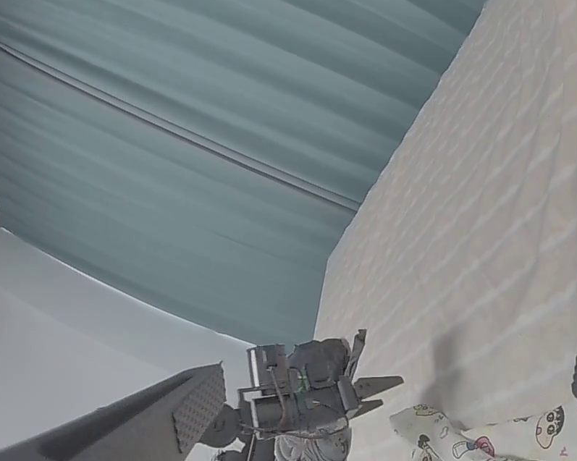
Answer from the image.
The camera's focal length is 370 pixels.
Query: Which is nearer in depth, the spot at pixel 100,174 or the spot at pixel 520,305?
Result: The spot at pixel 520,305.
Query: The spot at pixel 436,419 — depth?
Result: About 51 cm.
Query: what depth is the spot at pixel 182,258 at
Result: About 248 cm.
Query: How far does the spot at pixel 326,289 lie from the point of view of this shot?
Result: About 171 cm.
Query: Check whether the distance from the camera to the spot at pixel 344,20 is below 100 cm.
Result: Nope.
